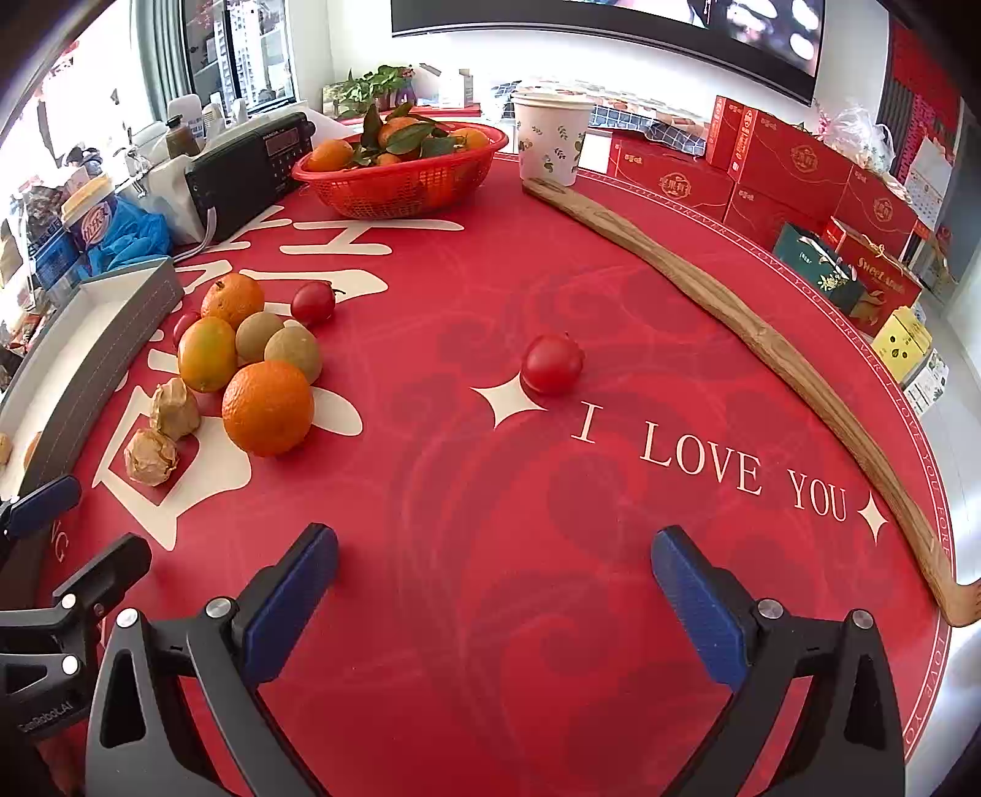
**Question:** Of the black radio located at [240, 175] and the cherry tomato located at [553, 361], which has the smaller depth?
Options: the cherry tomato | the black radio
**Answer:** the cherry tomato

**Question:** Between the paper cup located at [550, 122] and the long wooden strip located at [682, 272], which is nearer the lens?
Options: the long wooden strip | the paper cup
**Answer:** the long wooden strip

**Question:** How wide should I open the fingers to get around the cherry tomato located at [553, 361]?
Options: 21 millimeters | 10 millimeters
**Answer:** 21 millimeters

